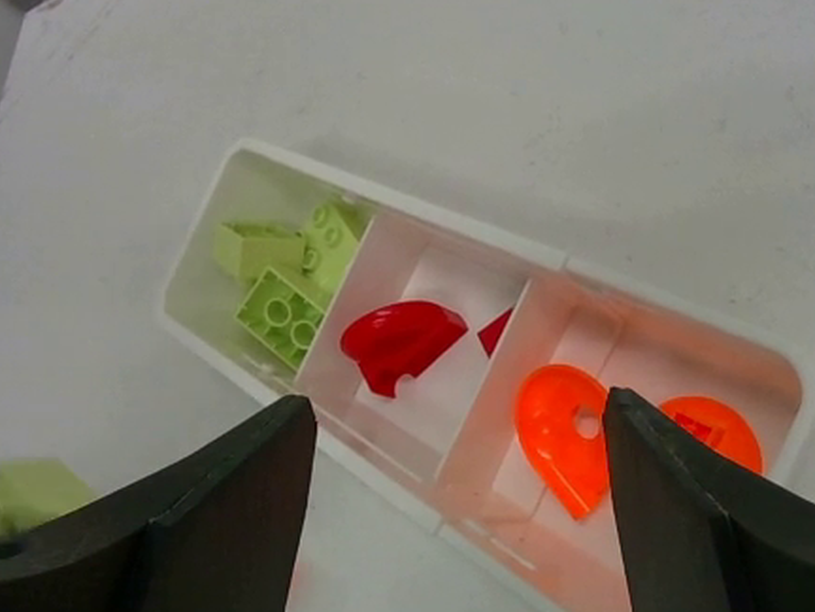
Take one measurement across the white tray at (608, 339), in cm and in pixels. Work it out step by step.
Actual size ≈ 9.9 cm
Opposite edges: (381, 492), (556, 250)
Size in the image = √((556 - 381)² + (492 - 250)²) = 299 px
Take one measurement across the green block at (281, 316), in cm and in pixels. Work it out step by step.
Actual size ≈ 3.7 cm
Opposite edges: (265, 344), (305, 277)
Size in the image = √((305 - 265)² + (344 - 277)²) = 78 px
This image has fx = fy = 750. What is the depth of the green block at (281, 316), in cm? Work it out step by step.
Distance = focal length · actual size / size in the image = 750 · 3.7 / 78 = 35.6 cm
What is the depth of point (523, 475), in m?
0.290
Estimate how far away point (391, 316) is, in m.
0.301
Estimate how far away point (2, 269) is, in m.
0.593
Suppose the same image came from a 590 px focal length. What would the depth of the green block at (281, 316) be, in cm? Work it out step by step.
Distance = focal length · actual size / size in the image = 590 · 3.7 / 78 = 28.0 cm
